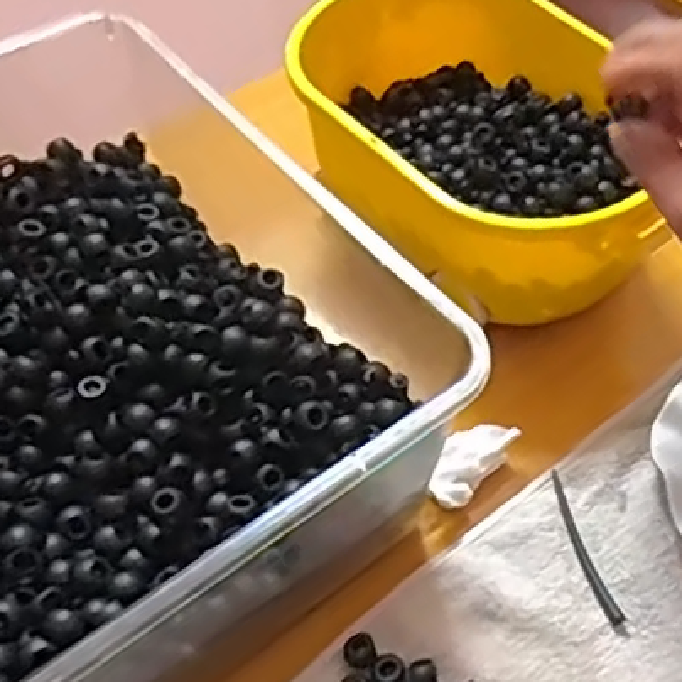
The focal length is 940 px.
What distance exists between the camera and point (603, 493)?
468 millimetres

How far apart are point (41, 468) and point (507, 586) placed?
0.725 feet

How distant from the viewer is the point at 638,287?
22.08 inches

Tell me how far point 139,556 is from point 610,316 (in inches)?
12.37

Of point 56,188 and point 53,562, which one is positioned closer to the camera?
point 53,562

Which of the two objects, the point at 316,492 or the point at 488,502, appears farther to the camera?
the point at 488,502

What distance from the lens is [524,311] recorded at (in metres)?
0.511

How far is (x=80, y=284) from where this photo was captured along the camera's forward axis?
476 mm

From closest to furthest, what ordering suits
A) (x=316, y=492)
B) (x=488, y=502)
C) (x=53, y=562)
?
(x=316, y=492) < (x=53, y=562) < (x=488, y=502)

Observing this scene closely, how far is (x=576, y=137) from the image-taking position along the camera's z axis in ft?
1.798

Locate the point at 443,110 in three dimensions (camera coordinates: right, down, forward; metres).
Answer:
(0.067, -0.146, 0.602)

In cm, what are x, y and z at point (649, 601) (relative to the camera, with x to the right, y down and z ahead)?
(14.8, 12.6, 42.9)

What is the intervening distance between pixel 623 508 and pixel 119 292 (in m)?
0.270

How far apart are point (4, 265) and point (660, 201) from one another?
1.029 ft

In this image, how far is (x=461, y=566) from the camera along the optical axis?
1.468 ft

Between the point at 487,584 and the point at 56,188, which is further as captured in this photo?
the point at 56,188

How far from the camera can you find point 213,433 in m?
0.448

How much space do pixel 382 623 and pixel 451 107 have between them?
1.094 ft

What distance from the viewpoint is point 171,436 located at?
0.438m

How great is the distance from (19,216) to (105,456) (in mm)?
137

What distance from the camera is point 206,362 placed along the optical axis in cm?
45.2

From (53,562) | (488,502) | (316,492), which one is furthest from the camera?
(488,502)

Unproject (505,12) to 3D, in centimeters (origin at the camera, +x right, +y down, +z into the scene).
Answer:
(10.4, -20.4, 58.7)
